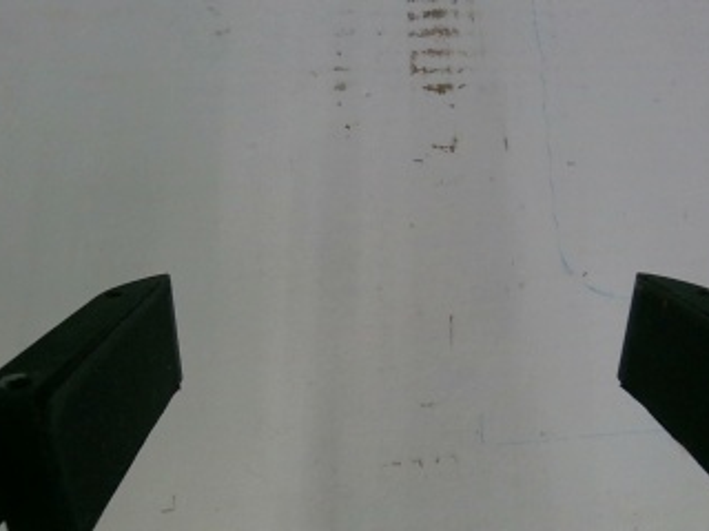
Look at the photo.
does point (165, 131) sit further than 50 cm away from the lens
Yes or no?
no
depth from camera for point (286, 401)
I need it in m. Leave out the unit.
0.233
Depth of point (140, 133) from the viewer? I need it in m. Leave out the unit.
0.241
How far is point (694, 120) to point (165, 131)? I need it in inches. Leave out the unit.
11.9
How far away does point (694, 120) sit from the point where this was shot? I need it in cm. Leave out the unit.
28.4
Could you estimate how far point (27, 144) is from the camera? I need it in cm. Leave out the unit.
23.3
